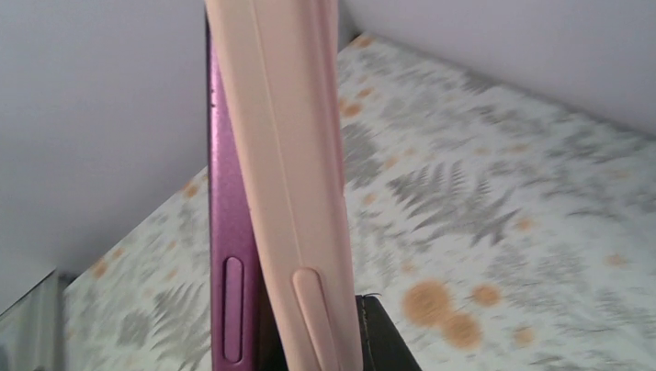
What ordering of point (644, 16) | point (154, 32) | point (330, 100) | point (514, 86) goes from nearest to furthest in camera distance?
point (330, 100) < point (644, 16) < point (514, 86) < point (154, 32)

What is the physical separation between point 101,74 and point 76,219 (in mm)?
271

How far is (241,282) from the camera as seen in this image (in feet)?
0.19

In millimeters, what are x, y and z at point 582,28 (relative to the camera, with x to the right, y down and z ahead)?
(232, -142, 350)

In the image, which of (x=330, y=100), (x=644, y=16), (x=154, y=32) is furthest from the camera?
(x=154, y=32)

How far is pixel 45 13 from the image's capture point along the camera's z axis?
1.809 ft

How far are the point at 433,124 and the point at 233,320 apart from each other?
48.9 cm

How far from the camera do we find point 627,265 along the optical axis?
0.32 m

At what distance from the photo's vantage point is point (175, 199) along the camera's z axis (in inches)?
27.49

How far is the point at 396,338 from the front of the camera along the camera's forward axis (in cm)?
7.1

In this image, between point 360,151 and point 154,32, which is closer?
point 360,151

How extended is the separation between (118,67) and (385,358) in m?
0.69

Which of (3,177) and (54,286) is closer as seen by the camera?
(3,177)

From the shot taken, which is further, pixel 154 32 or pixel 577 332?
pixel 154 32

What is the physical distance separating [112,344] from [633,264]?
2.031 ft

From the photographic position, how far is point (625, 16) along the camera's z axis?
0.31 metres

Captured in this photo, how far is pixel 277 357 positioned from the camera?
6.5 centimetres

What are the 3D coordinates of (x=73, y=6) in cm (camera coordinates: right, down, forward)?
(-36.5, -25.6, 56.2)

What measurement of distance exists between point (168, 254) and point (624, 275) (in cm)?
57.3

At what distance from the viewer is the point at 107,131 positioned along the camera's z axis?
2.185 ft

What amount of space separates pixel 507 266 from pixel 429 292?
0.08 metres

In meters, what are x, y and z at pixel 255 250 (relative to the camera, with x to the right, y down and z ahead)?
(-0.010, 0.009, 0.057)

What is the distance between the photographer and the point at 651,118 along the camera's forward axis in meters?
0.36
